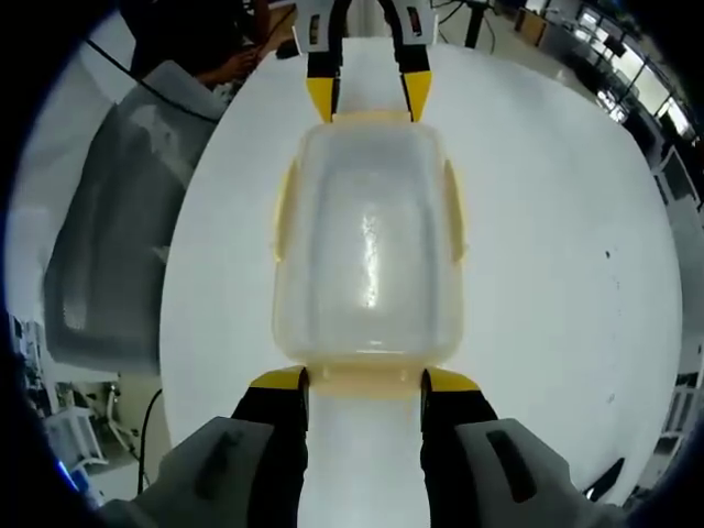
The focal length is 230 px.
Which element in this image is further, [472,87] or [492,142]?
[472,87]

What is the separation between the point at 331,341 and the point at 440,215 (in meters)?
0.141

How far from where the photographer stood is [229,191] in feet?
0.751

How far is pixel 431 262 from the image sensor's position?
0.184 metres

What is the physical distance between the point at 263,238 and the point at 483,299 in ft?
0.696

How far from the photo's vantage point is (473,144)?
226 mm

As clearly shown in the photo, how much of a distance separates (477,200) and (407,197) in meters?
0.076

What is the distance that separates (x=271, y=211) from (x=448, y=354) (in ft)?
0.691

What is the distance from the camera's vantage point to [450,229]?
0.194m

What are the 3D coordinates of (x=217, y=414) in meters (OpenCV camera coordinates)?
(-0.149, 0.151, 0.171)

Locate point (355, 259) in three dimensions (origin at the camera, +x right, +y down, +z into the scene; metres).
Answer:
(-0.005, -0.007, 0.189)

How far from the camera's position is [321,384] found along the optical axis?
0.371 ft

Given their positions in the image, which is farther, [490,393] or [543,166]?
[543,166]

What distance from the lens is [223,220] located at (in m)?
0.220

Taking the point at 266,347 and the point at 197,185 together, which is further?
the point at 197,185

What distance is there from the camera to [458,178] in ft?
0.704

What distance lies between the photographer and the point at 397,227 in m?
0.195

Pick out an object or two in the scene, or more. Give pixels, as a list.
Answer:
- chair [110,242]
